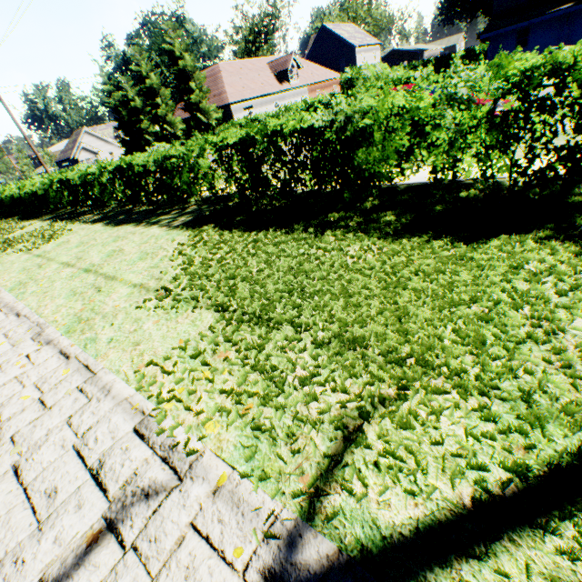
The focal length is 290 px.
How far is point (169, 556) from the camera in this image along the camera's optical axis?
1.72 metres

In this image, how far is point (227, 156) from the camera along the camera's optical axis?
293 inches

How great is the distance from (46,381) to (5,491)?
1.37m

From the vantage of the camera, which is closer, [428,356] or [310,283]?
[428,356]

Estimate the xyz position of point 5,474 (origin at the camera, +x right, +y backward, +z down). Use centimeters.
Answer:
(-244, -249, 157)

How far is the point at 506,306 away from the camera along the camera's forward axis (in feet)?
8.73

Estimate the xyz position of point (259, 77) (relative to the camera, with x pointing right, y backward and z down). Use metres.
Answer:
(-3.85, -35.69, -26.15)

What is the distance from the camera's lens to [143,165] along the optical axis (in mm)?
9250

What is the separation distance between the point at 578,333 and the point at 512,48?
3950 cm

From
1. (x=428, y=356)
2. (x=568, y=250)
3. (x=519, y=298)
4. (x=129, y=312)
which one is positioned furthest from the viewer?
(x=129, y=312)

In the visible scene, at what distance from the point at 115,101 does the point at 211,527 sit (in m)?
47.5

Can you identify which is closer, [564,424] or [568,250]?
[564,424]

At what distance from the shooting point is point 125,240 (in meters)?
8.03

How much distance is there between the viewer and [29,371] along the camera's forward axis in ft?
12.2

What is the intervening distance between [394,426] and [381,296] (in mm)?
1471

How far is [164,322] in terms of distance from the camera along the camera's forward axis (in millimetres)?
3943

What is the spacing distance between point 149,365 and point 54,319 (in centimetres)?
291

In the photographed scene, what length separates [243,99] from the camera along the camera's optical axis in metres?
31.5

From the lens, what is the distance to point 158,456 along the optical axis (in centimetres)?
228

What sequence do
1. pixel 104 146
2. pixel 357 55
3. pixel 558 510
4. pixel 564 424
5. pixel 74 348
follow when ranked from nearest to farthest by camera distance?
pixel 558 510 → pixel 564 424 → pixel 74 348 → pixel 357 55 → pixel 104 146

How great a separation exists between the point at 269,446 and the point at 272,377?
1.96 ft

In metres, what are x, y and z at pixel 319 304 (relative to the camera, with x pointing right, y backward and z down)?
(0.33, -3.33, 0.15)

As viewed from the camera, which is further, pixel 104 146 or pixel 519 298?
pixel 104 146
